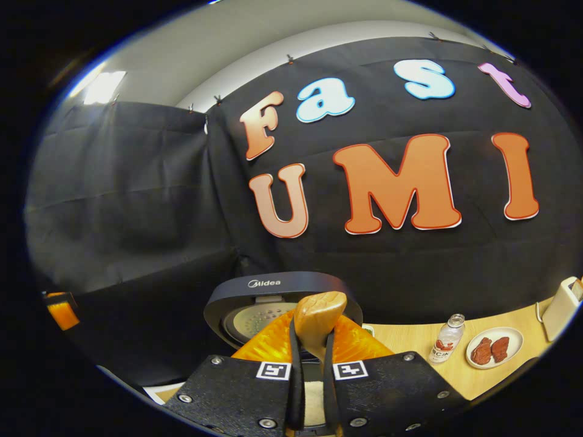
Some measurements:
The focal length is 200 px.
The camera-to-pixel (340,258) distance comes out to 24.5 inches.
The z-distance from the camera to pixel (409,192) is 18.1 inches.
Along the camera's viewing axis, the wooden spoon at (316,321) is 3.4 inches out.
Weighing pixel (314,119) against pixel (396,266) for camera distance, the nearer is pixel (396,266).
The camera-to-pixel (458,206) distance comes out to 15.2 inches.
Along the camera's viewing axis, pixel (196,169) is 35.3 inches out.
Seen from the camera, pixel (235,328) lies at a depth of 9.3 inches.
